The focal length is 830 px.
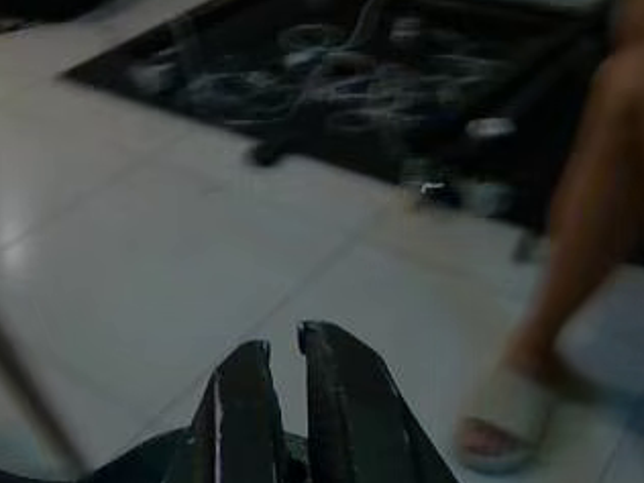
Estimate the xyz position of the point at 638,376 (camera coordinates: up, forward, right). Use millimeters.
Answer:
(-181, 1171, 422)

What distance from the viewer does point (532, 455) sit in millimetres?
1060

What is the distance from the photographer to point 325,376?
0.313 ft

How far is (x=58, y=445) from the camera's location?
3.306ft

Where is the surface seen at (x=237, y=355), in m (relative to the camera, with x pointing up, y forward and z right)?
(-0.013, 0.097, -0.010)

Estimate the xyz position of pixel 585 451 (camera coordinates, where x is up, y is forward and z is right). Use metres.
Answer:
(-0.259, 1.069, 0.323)

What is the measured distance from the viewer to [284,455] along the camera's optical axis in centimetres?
8.3

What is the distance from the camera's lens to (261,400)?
89 millimetres

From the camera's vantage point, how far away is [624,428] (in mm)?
1095

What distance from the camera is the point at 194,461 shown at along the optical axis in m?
0.084

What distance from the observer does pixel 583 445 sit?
3.537 ft

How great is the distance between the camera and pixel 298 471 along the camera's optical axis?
0.092 metres
